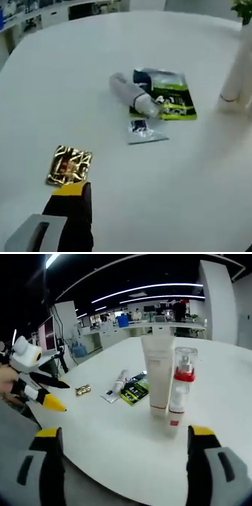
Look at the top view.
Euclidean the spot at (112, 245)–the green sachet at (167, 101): 10 inches
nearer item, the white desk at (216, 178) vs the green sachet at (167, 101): The white desk
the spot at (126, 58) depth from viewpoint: 16 inches
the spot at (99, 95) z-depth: 12 inches
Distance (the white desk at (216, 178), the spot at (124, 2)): 116 inches
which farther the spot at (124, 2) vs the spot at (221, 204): The spot at (124, 2)
